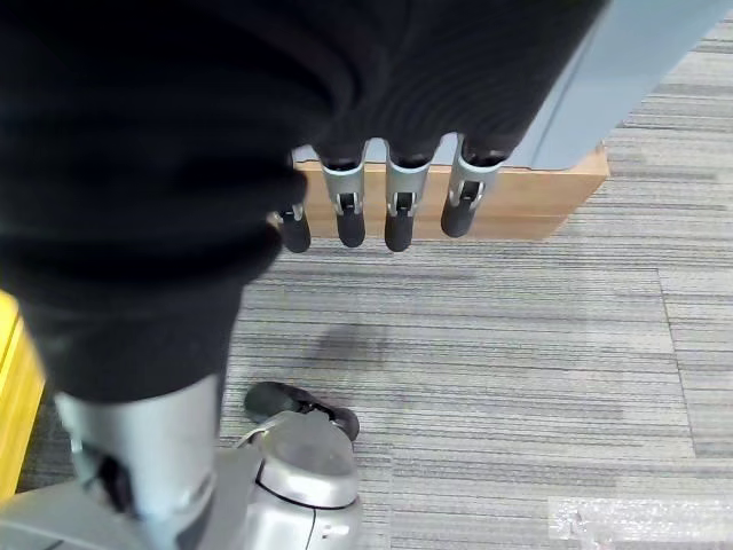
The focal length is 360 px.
What's the camera-distance offset of the point at [670, 415] beyond the point at [420, 164], in millimetres? Tell me briefly. In this image, the point at [670, 415] is behind the point at [420, 164] by roughly 346 mm.
What's the camera-distance offset of the point at [116, 502] beyond the point at [349, 76], in millimetres? Tell me briefly. In this image, the point at [116, 502] is behind the point at [349, 76] by roughly 43 mm.
What's the camera-distance offset of the point at [693, 85] beyond the point at [415, 104], in millimetres? Tell me briefly. In this image, the point at [693, 85] is behind the point at [415, 104] by roughly 670 mm.
Could you tell me how far apart the point at [415, 104] and the point at [693, 85] really are, in millimetres? Tell me briefly. distance from the point at [415, 104] to the point at [693, 85] is roughly 1058 mm
Measure the point at [670, 415] to the point at [589, 384], straight line. Report lengths in millimetres. Tell me briefly. The distance separating the point at [670, 415] and the point at [589, 384] is roughly 120 mm.
Estimate the camera's range to the point at [589, 384]. Report lengths in millimetres. Tell me briefly. The z-distance from the camera to the point at [589, 384] is 562 mm.
What's the 3D distance the point at [420, 164] to the point at [116, 502], in millimetres? Tell me briefly. The estimated distance from the point at [116, 502] to the point at [420, 164] is 189 mm.
